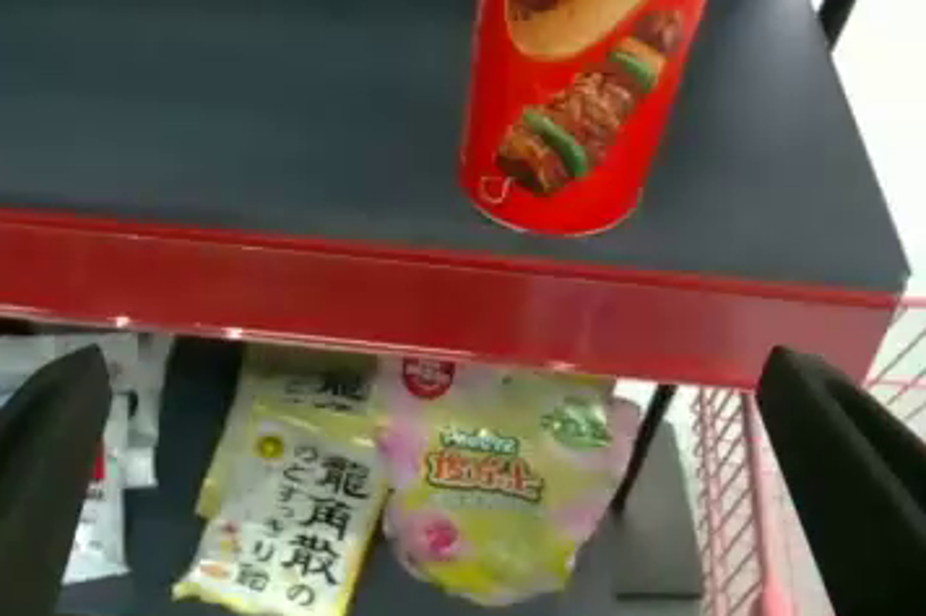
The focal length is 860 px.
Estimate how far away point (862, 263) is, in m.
0.29
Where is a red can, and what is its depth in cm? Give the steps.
Location: (591, 68)
Edge pixels: (475, 68), (674, 91)
Span in pixels = √((674 − 475)² + (91 − 68)²) = 200 px
True span ≈ 5.9 cm
Depth = focal length × true span ÷ span in pixels = 860 × 5.9 ÷ 200 = 25.4 cm
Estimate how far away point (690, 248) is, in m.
0.29
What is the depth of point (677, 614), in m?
1.15
